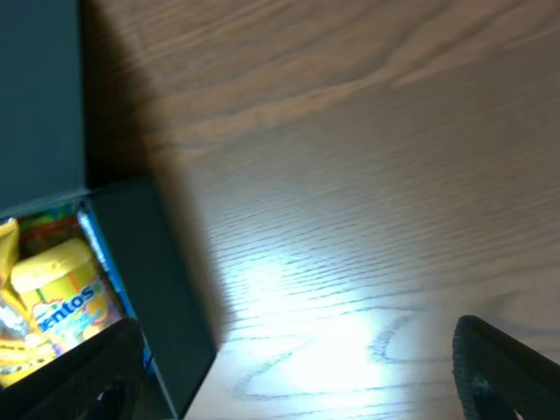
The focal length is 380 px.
The spot at x=71, y=159 — depth?
[A] 25.1 cm
[B] 46.1 cm
-> [A] 25.1 cm
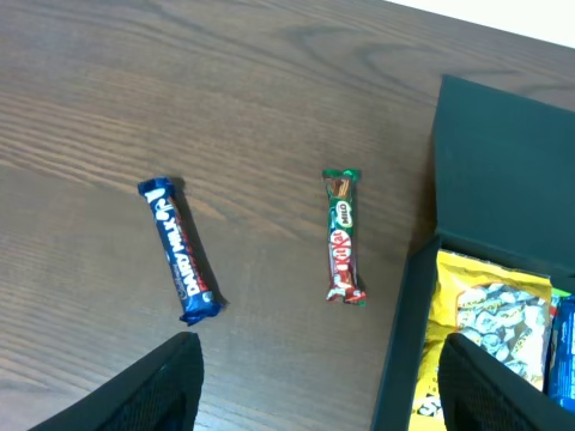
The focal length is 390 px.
The spot at x=370, y=170 — depth?
[A] 41.7 cm
[B] 24.2 cm
[C] 14.1 cm
[D] 71.6 cm
-> [A] 41.7 cm
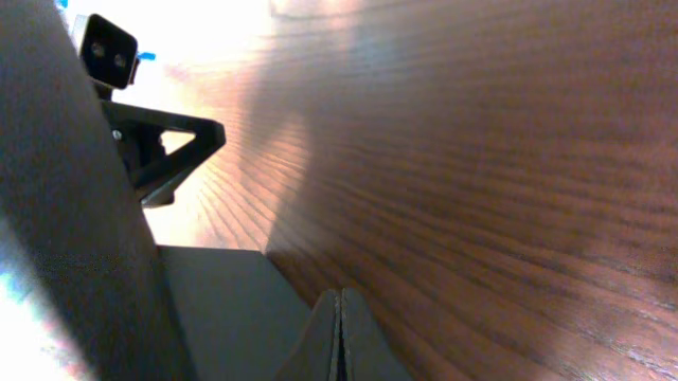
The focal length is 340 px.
The spot at x=616, y=204 — depth?
[A] 4.9 cm
[B] 10.5 cm
[C] 47.4 cm
[D] 22.3 cm
-> [B] 10.5 cm
